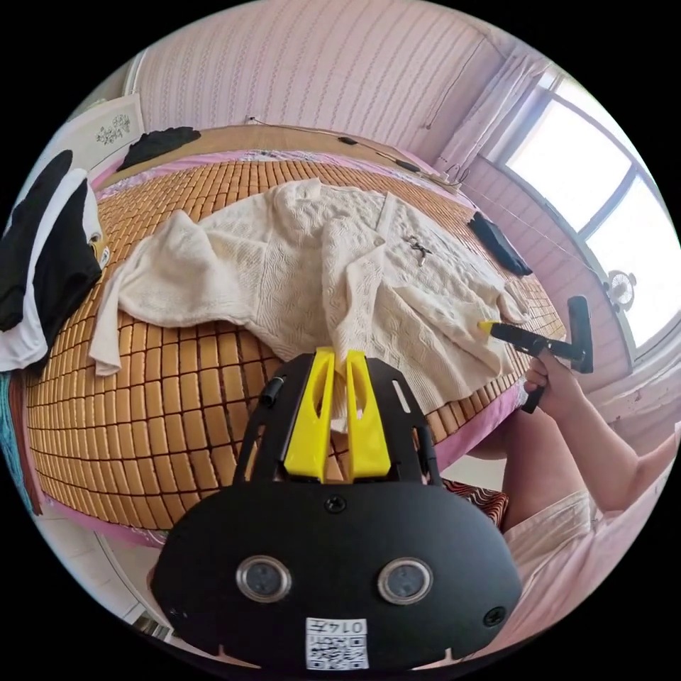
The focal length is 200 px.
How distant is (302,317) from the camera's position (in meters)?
0.256

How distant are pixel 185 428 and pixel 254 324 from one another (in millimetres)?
152

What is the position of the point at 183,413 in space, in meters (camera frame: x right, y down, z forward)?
(-0.186, 0.075, 0.179)

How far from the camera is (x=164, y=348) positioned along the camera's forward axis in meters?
0.198

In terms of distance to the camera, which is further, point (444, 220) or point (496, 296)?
point (444, 220)

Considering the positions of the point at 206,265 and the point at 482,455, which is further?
the point at 482,455

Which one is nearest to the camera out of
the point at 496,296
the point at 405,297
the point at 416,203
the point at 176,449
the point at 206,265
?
the point at 176,449

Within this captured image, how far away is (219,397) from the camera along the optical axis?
20.1 cm

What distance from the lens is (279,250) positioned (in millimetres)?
298

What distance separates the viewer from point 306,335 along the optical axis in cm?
24.9

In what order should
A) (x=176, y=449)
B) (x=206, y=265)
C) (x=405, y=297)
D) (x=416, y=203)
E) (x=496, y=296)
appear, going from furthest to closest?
(x=416, y=203) → (x=496, y=296) → (x=405, y=297) → (x=206, y=265) → (x=176, y=449)

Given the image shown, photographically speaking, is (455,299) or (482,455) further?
(482,455)

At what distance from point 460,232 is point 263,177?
74.2cm

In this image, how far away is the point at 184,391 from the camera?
7.44 inches

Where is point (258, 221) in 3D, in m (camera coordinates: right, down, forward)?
(-0.168, -0.248, 0.326)

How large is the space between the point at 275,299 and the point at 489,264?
0.760m

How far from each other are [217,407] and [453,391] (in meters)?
0.323

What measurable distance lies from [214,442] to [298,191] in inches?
21.43

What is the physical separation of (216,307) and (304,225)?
0.230 metres

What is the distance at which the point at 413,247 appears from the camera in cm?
43.9

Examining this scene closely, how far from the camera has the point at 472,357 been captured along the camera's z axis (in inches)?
12.45

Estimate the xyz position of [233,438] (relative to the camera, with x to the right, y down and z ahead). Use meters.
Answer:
(-0.122, 0.100, 0.188)

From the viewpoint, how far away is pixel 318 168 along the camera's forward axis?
1.803 feet
